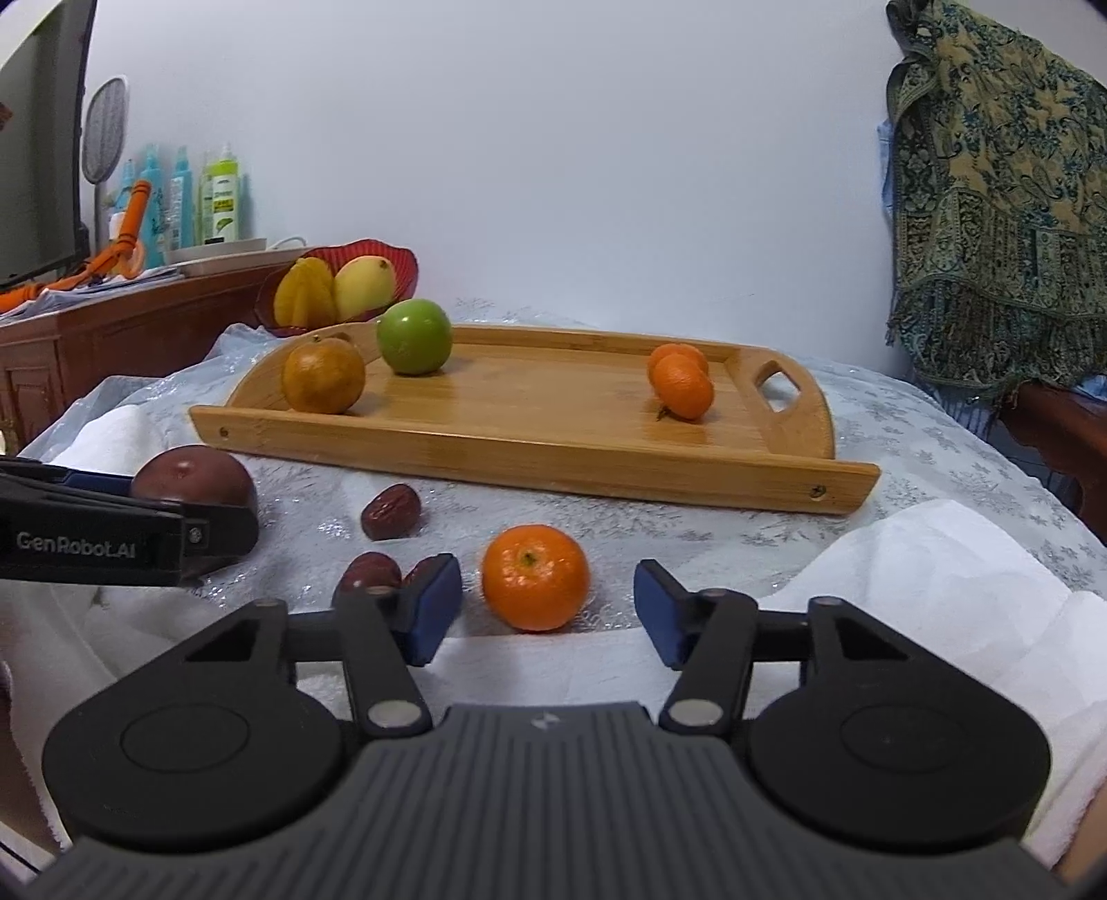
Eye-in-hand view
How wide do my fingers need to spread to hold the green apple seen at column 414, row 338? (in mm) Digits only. 58
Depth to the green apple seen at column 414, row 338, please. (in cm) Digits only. 36.2
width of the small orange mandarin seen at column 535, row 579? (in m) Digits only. 0.036
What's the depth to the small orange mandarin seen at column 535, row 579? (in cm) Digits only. 15.7
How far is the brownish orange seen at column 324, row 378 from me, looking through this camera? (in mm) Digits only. 278
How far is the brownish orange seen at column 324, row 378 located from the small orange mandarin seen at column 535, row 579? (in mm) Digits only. 192
